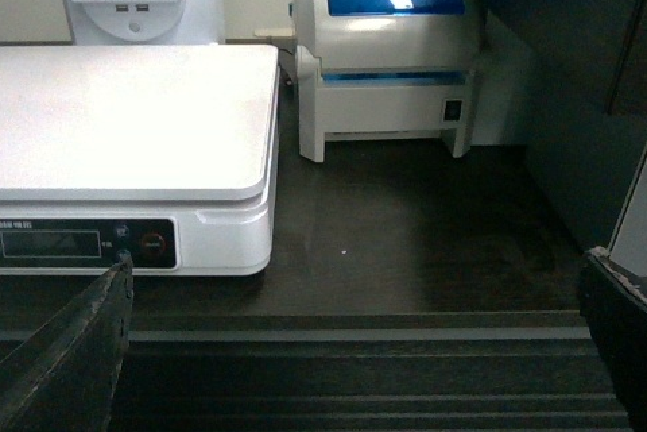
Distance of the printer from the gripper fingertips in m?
0.418 meters
